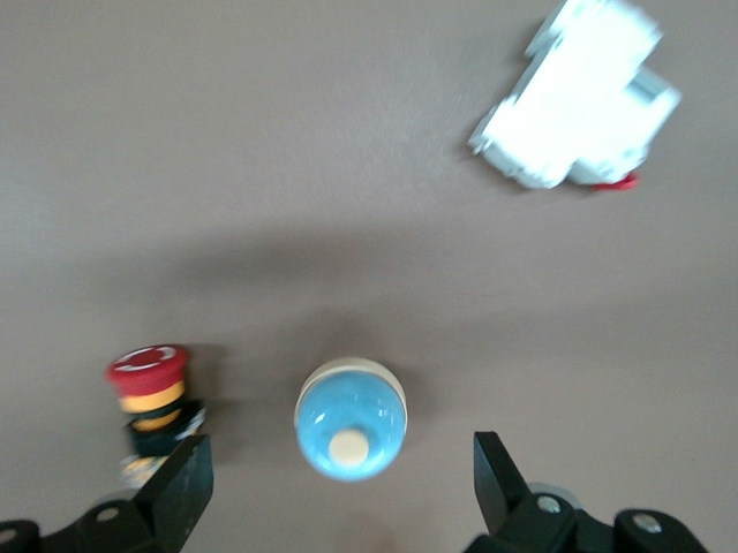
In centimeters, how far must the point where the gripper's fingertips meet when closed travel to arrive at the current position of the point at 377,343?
9.4

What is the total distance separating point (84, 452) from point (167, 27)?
0.804ft

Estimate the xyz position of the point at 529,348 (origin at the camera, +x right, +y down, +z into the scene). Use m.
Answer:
(0.090, 0.040, 0.253)

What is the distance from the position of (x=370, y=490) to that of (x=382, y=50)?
0.249 m

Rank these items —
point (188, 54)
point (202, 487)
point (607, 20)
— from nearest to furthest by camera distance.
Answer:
point (202, 487) < point (607, 20) < point (188, 54)

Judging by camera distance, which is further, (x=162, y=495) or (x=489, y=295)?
(x=489, y=295)

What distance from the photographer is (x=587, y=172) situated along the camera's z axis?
8.23 inches

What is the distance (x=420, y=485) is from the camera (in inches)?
10.63

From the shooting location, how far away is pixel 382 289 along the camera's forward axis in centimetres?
24.7

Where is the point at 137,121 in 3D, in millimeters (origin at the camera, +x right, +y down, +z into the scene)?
(-122, -82, 230)

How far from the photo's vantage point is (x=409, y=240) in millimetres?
242

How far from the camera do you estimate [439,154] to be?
9.20 inches

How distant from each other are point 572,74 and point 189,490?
0.217 meters

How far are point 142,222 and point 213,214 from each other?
0.130ft

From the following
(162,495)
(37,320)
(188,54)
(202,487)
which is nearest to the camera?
(162,495)

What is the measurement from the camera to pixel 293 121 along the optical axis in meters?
0.230

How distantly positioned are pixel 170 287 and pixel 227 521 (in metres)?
0.150

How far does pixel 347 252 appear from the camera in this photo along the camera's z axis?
0.799 ft

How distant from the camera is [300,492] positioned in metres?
0.271

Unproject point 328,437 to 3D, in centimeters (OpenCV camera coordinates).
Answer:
(-2.2, 7.9, 22.2)

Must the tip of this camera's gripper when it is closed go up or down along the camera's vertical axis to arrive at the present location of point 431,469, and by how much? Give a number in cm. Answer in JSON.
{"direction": "down", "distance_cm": 5.6}

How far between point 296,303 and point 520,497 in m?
0.164

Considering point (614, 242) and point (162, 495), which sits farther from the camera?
point (614, 242)

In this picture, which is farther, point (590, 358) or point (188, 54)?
point (590, 358)

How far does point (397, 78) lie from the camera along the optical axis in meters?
0.227

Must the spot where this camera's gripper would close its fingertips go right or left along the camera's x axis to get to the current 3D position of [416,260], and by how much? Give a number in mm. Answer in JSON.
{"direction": "right", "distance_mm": 36}

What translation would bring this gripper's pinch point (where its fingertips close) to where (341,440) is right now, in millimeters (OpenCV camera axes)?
(-4, 21, 57)
